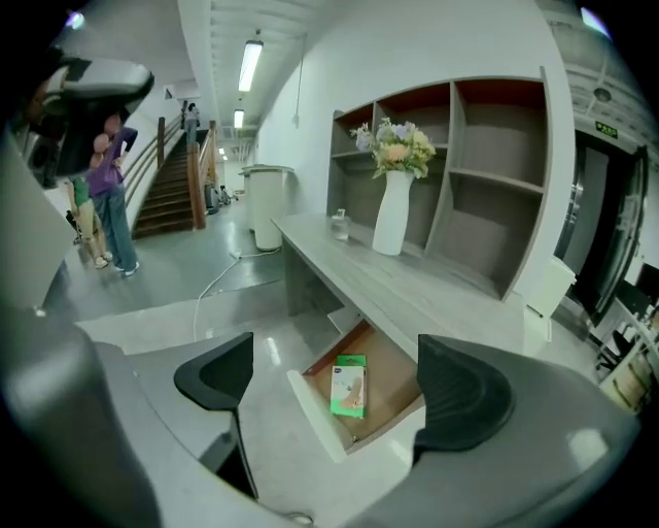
Depth to the spot at [343, 137], please. (Unit: centimeters) Digits only.

71.5

Locate any box with one point. If it isn't there, say null.

[349, 385]

